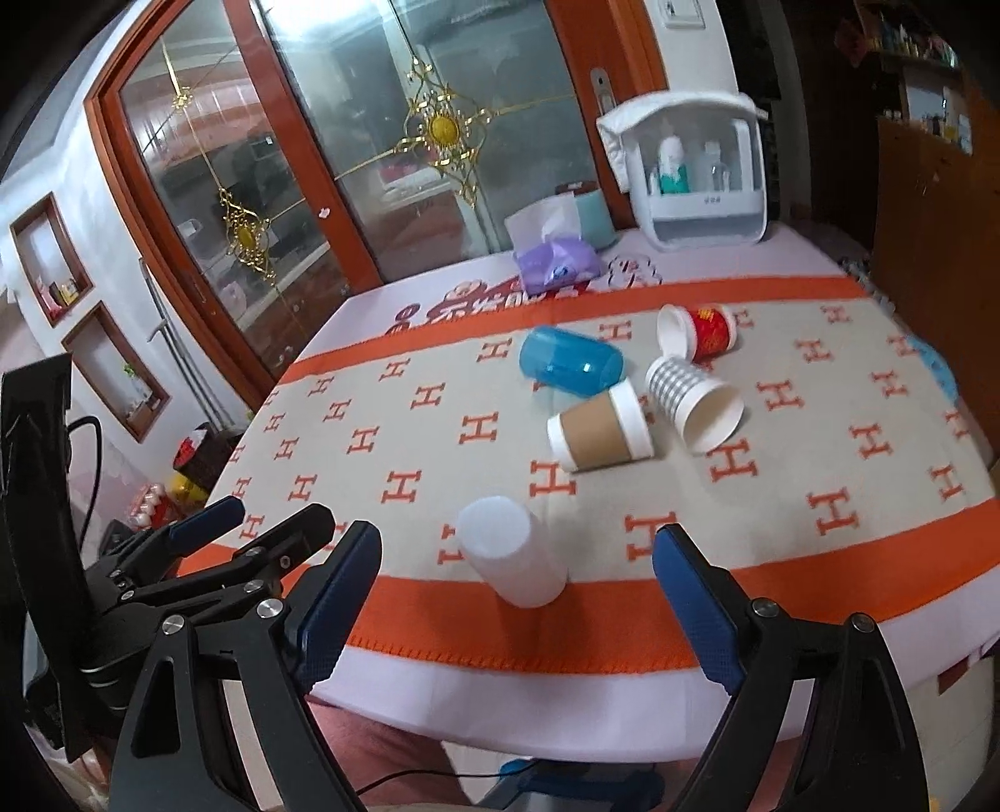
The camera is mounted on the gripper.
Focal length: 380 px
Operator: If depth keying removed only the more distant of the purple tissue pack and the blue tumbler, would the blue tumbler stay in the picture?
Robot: yes
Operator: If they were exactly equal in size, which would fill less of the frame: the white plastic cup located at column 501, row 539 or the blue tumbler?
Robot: the blue tumbler
